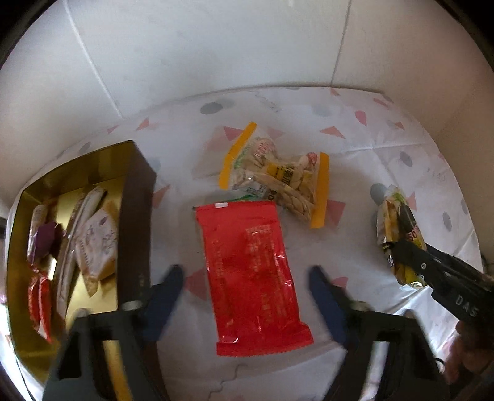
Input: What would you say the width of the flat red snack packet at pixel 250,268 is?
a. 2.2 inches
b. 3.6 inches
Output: a.
